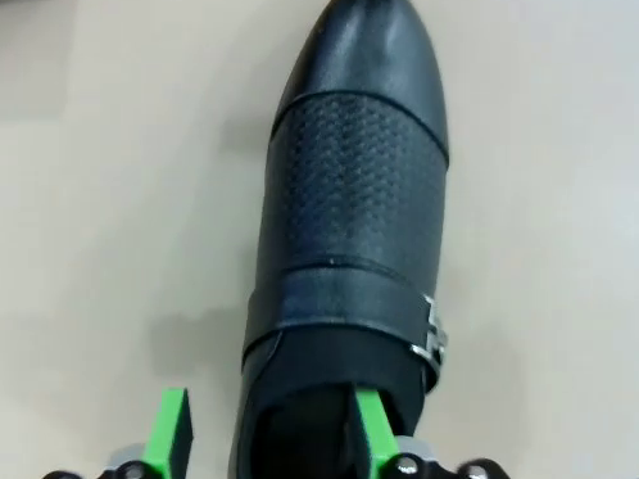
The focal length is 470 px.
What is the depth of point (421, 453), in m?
0.107
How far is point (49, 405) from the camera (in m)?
0.242
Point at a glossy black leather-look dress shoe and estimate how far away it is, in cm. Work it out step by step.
Location: (357, 153)
Opposite edges: (258, 263), (435, 284)
Span in pixels = √((435 − 258)² + (284 − 263)²) = 178 px
Real span ≈ 6.9 cm
Depth = focal length × real span / span in pixels = 470 × 6.9 / 178 = 18.2 cm
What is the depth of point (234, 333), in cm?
23.7
